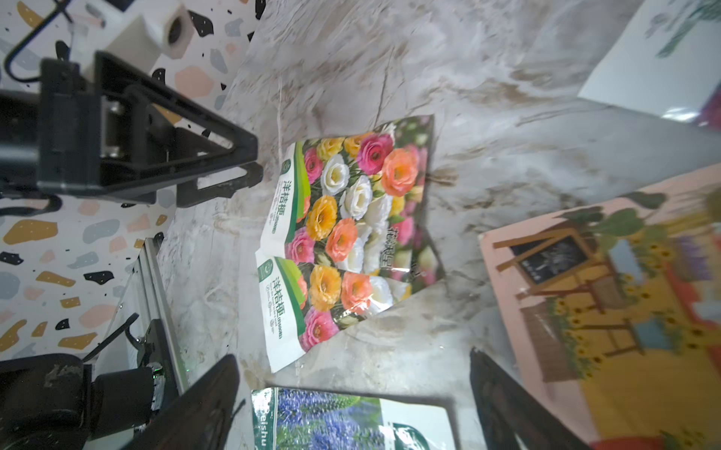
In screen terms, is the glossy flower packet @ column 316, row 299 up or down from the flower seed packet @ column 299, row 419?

Up

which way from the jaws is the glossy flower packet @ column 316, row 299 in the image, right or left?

Left

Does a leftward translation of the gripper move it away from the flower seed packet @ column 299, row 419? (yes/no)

No

